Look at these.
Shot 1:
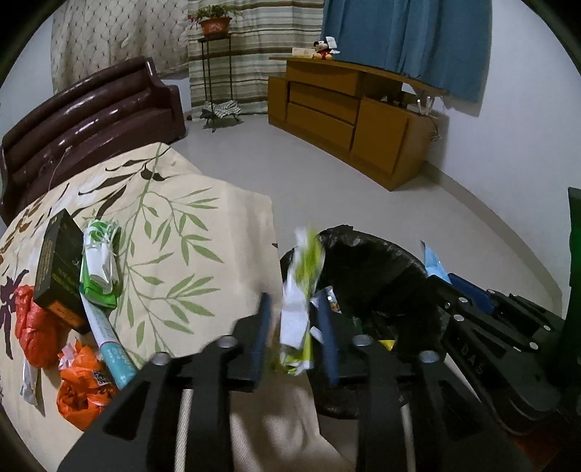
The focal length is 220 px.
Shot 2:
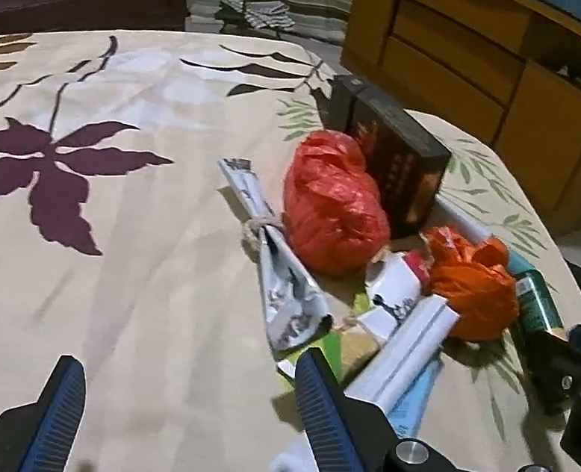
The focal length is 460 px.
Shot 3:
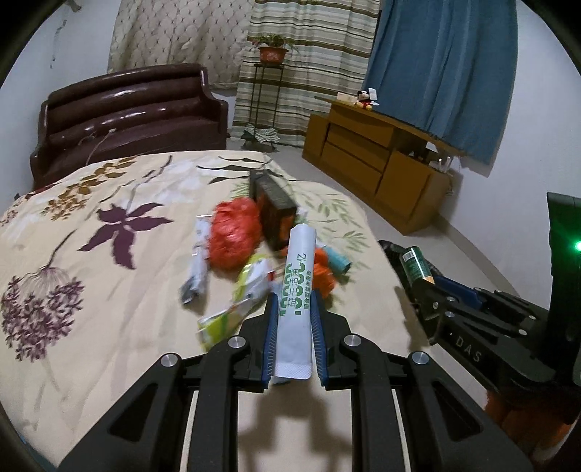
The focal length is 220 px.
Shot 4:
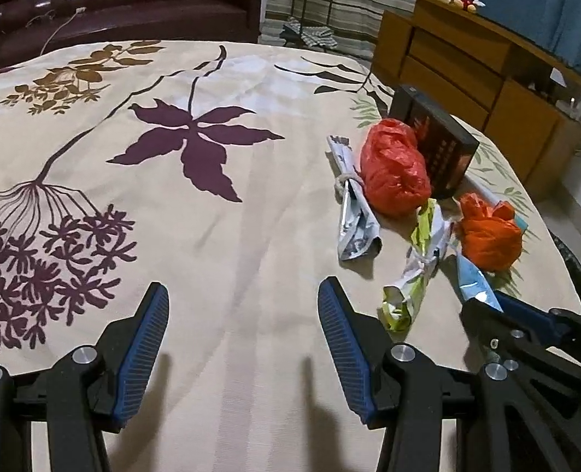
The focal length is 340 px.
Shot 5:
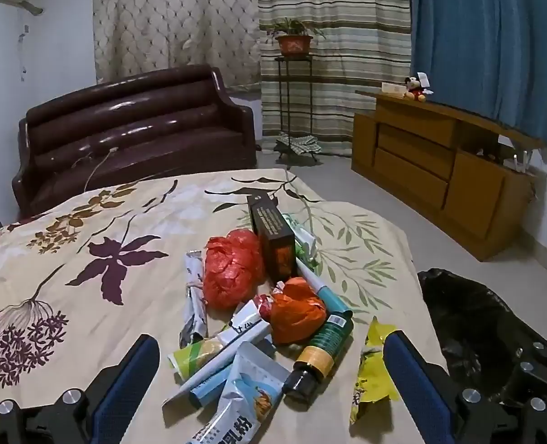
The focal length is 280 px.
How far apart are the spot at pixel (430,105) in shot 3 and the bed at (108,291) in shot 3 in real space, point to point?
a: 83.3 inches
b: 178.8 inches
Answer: a
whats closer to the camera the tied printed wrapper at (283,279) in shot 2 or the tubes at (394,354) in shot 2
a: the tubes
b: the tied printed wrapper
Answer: a
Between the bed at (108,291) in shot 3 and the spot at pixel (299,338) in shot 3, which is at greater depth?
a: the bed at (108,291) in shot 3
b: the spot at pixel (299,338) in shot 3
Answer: a
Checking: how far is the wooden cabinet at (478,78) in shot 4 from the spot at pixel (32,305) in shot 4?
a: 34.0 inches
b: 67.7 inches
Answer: b
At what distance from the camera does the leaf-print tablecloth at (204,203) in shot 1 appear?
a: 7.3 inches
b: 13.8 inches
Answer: a
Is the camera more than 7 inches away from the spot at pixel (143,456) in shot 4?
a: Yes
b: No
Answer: b
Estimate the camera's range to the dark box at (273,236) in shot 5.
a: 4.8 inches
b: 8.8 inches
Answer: b
